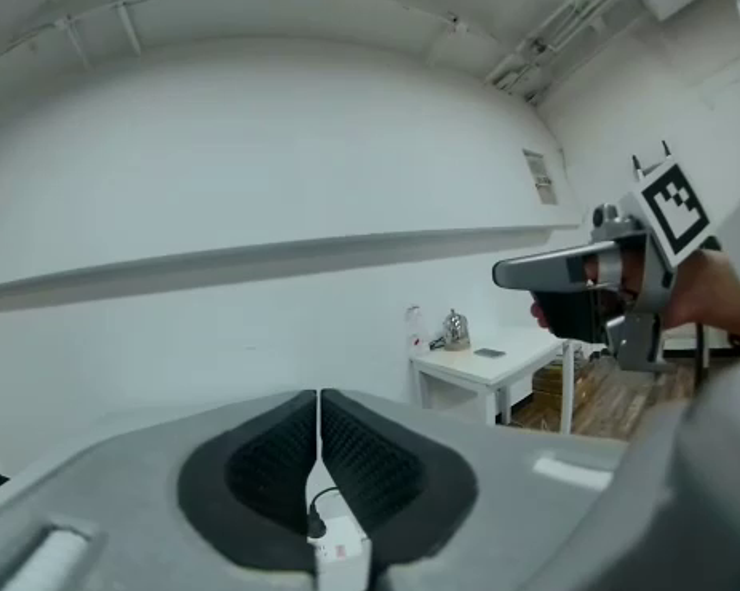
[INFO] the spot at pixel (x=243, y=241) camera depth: 3.3 feet.
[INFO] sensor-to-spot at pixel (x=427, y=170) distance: 4.8 feet.
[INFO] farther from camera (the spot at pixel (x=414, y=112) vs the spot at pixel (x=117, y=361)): The spot at pixel (x=414, y=112).
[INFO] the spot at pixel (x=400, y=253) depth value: 4.9 feet.
